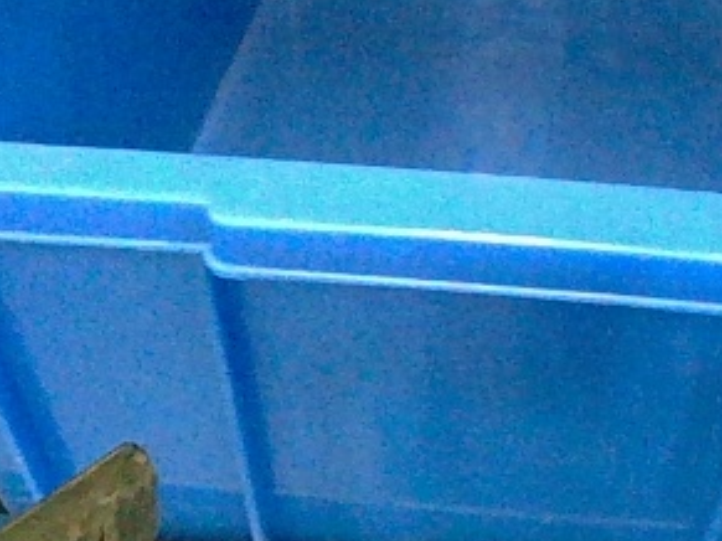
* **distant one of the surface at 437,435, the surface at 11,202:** the surface at 437,435
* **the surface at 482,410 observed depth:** 0.244m
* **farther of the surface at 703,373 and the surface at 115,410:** the surface at 115,410
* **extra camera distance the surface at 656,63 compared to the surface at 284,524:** 0.260m
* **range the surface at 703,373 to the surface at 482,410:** 0.055m
